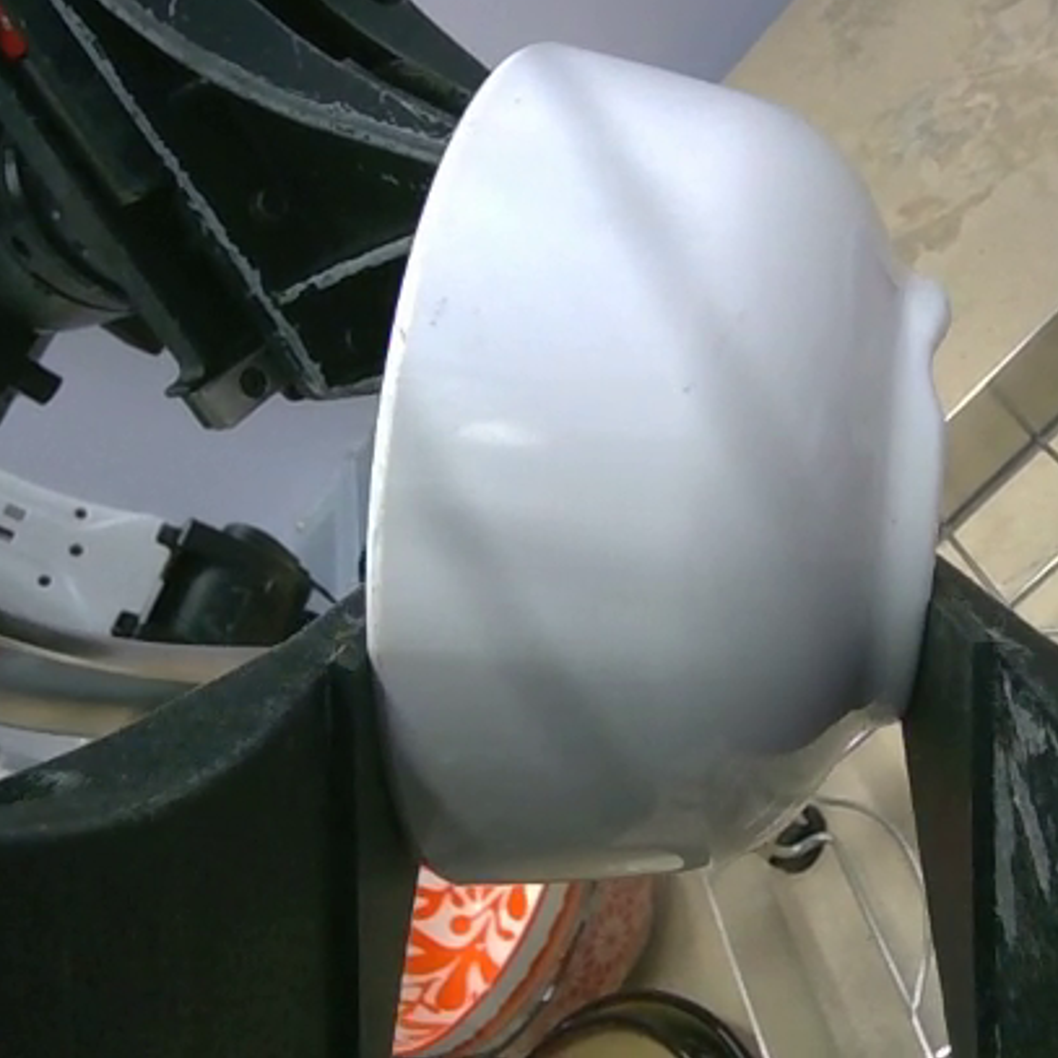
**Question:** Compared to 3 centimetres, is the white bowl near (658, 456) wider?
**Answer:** yes

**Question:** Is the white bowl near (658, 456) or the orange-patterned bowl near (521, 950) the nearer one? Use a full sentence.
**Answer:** Of the white bowl near (658, 456) and the orange-patterned bowl near (521, 950), the camera is closer to the white bowl.

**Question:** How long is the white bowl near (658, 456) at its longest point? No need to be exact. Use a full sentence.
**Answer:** Based on the photo, the length of the white bowl near (658, 456) is estimated at 9 centimetres.

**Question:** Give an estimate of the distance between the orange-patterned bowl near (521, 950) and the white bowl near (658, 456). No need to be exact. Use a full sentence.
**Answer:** The estimated distance from the white bowl near (658, 456) to the orange-patterned bowl near (521, 950) is 28 centimetres.

